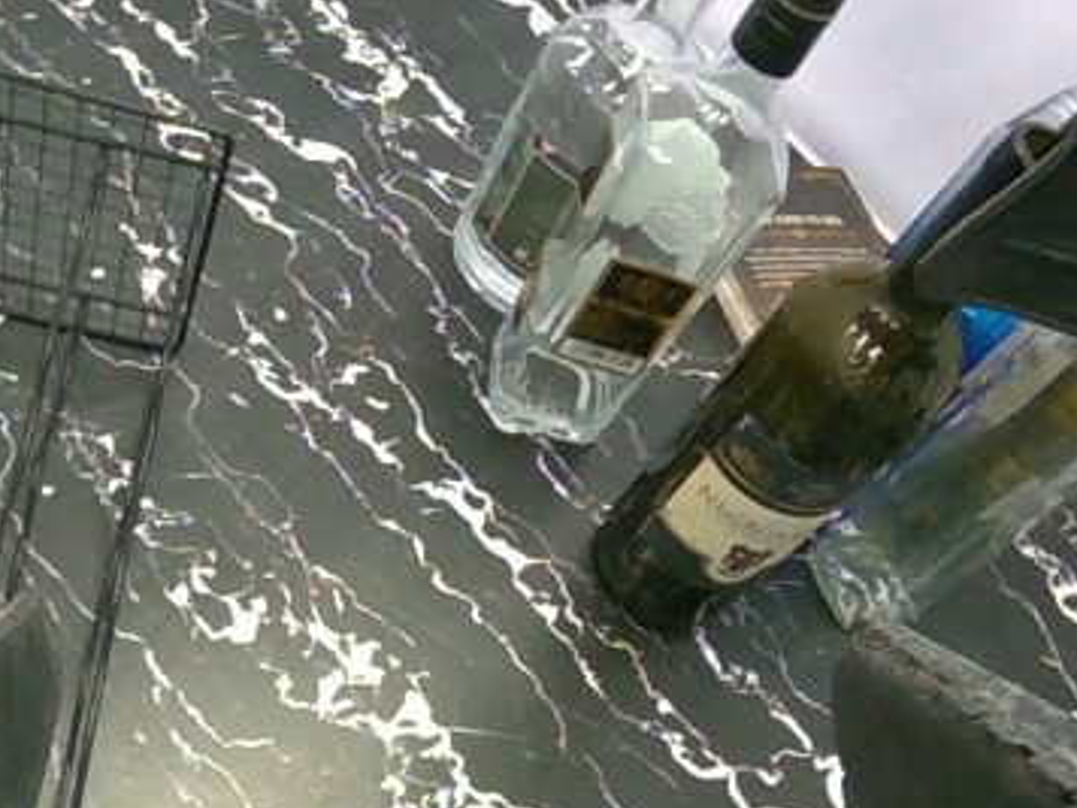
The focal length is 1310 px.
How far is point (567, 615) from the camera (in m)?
0.62
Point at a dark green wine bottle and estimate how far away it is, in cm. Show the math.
Pixel: (830, 394)
Opposite edges: (714, 388), (836, 510)
Span in pixels = √((836 - 714)² + (510 - 388)²) = 173 px
Real span ≈ 7.0 cm
Distance from the camera = focal length × real span / span in pixels = 1310 × 7.0 / 173 = 53.0 cm
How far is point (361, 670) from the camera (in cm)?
57.1
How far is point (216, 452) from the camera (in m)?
0.60
